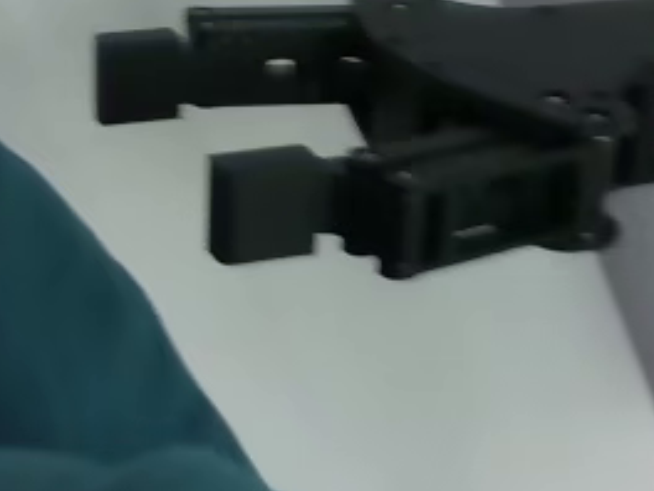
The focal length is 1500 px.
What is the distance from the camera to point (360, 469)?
48.2 cm

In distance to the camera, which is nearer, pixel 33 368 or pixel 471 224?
pixel 471 224

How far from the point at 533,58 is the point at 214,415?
0.490 ft

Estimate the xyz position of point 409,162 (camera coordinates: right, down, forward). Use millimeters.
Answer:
(15, -15, 270)

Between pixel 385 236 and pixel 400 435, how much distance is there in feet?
0.823

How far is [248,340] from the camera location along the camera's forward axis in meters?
0.449

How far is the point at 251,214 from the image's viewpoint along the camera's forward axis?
260 millimetres

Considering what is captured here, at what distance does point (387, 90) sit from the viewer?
1.032ft

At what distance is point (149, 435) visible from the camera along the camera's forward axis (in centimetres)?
37.9

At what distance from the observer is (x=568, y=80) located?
298 millimetres

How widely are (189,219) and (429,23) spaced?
0.138m

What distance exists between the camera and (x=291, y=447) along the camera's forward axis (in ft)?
1.485

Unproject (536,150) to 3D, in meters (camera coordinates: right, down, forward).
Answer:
(0.038, -0.018, 0.283)

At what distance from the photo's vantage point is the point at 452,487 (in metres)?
0.527

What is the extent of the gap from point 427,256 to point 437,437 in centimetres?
27.0

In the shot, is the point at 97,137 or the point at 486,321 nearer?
the point at 97,137

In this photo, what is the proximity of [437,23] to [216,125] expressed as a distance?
0.503ft

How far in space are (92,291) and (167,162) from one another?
76 mm

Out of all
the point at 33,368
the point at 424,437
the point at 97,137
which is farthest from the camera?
the point at 424,437

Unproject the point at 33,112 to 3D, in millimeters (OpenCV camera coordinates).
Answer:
(-77, -35, 392)

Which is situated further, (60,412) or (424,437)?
(424,437)

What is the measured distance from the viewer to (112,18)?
43.3 centimetres

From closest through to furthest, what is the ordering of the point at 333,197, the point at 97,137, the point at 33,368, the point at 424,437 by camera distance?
the point at 333,197
the point at 33,368
the point at 97,137
the point at 424,437
